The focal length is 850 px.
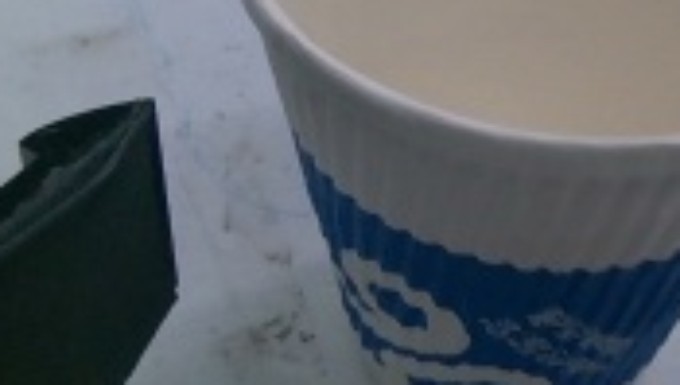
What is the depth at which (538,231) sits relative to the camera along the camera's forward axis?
0.290 feet

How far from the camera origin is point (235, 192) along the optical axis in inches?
7.54

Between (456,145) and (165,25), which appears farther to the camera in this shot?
(165,25)

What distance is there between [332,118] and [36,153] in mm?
29

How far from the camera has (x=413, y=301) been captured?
0.111 m

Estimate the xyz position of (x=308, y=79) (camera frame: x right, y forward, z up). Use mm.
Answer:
(-3, 90, 12)

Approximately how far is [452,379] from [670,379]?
54mm

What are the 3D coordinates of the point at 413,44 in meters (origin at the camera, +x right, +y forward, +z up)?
(0.012, 0.137, 0.024)

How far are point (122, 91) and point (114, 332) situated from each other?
0.134m

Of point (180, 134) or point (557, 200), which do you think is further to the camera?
point (180, 134)

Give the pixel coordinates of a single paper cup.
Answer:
[569,110]

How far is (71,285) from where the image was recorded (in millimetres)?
81

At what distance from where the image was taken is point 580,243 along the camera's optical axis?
89mm

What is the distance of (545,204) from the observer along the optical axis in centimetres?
8.4

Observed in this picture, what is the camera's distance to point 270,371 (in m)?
0.163

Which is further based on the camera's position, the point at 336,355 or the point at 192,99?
the point at 192,99

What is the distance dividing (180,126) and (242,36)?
0.033 meters

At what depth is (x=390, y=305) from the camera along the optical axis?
11.8 centimetres
